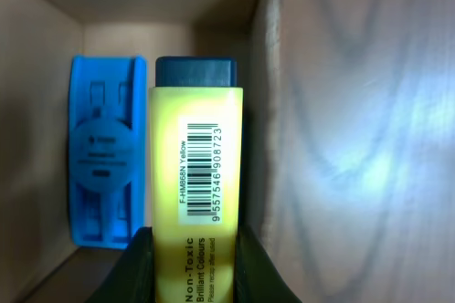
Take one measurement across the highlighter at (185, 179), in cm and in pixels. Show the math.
True size ≈ 2.4 cm
Edge pixels: (152, 179), (238, 179)
Size in the image = 238 - 152 = 86 px
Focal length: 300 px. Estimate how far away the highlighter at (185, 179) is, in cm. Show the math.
Depth = focal length × true size / size in the image = 300 × 2.4 / 86 = 8.4 cm
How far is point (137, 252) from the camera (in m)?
0.075
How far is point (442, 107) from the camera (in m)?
0.209
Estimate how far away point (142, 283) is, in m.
0.068
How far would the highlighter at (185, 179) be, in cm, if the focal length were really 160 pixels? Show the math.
Depth = focal length × true size / size in the image = 160 × 2.4 / 86 = 4.5 cm
